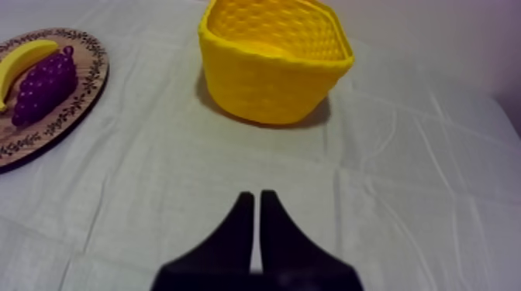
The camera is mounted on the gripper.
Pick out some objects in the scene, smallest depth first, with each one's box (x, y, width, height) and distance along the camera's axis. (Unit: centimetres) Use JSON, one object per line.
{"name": "round wooden plate", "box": [0, 28, 109, 145], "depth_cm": 25.5}
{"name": "purple toy grapes", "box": [12, 46, 66, 80], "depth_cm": 28.7}
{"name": "yellow basket", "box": [198, 0, 156, 125], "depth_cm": 28.8}

